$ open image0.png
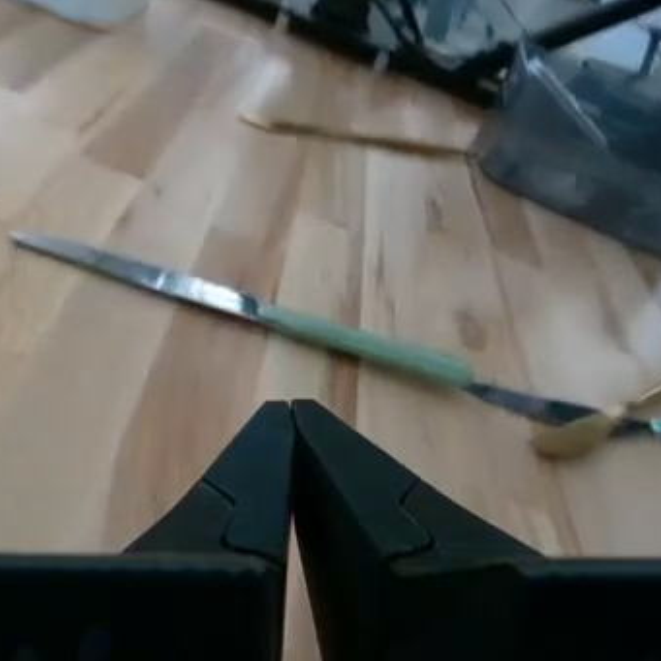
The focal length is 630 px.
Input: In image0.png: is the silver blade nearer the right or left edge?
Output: left
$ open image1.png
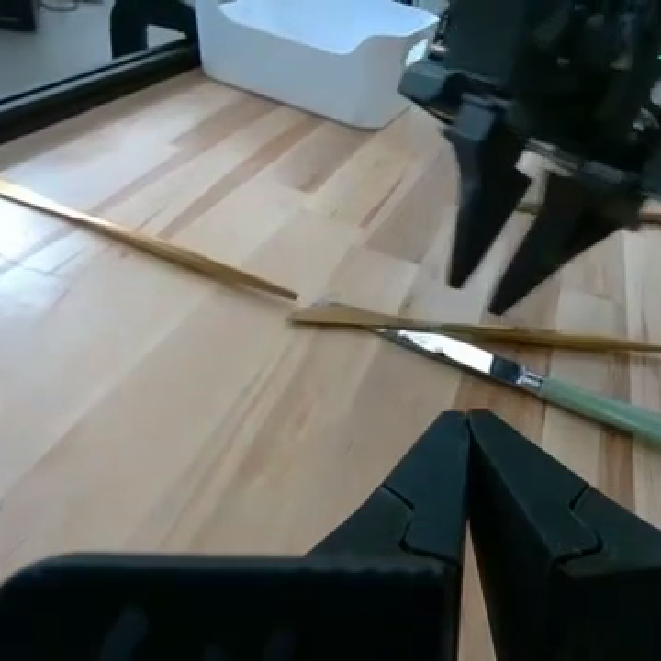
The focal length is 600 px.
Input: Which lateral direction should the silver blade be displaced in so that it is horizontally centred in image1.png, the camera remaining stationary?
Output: left
